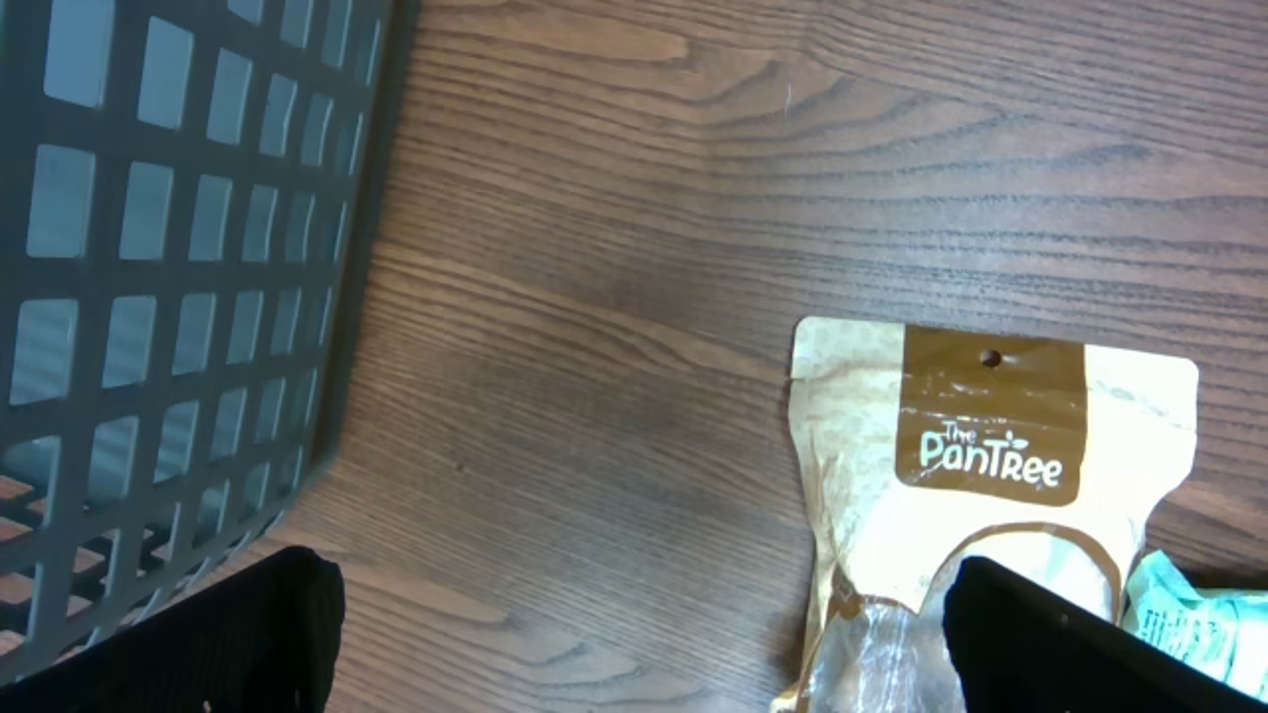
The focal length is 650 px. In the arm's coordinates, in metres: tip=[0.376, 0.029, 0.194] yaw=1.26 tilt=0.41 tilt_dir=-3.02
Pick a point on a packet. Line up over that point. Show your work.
Packet: at (997, 446)
Where the gripper would land: (714, 397)
Gap right in the picture ~ 0.111 m
Gap up in the picture ~ -0.012 m
Picture right, in the arm's axes = (cos(yaw), sin(yaw)) = (cos(1.26), sin(1.26)) = (0.306, 0.952)
Picture up, in the arm's axes = (-sin(yaw), cos(yaw)) = (-0.952, 0.306)
Move = gap right * picture right + gap up * picture up = 0.111 * (0.306, 0.952) + (-0.012) * (-0.952, 0.306) = (0.045, 0.102) m
New position = tip + move = (0.376, 0.029) + (0.045, 0.102) = (0.421, 0.131) m
Distance to move = sqrt(0.045**2 + 0.102**2) = 0.111 m
Lined up already (within 0.02 m)? 0.111 >= 0.02, so no
